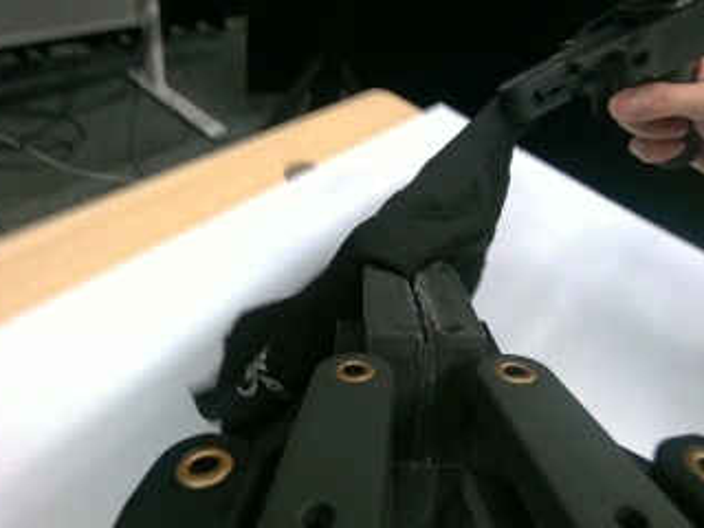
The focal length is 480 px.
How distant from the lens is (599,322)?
0.421 meters

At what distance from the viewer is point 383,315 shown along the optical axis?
0.287 ft

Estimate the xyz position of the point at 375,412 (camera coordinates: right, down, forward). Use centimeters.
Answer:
(0.3, 2.0, 6.3)

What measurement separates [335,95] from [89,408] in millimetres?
1490

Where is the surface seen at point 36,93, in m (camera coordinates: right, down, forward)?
(-1.027, -0.555, 1.555)

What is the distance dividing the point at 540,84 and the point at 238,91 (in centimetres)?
172.8

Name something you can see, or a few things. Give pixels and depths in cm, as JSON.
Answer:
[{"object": "cloth", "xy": [425, 232], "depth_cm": 12.8}]

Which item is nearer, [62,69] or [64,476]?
[64,476]

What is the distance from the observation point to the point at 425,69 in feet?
4.424

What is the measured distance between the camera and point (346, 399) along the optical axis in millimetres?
65

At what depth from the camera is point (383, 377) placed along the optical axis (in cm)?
7.0

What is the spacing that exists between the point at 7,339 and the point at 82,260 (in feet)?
0.263

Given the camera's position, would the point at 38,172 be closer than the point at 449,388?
No

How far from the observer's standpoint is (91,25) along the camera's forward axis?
4.902ft

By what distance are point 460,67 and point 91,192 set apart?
3.477ft

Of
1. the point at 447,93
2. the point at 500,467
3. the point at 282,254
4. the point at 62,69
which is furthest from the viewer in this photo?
the point at 62,69

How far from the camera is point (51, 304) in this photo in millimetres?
333

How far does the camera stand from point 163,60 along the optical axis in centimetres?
185.7
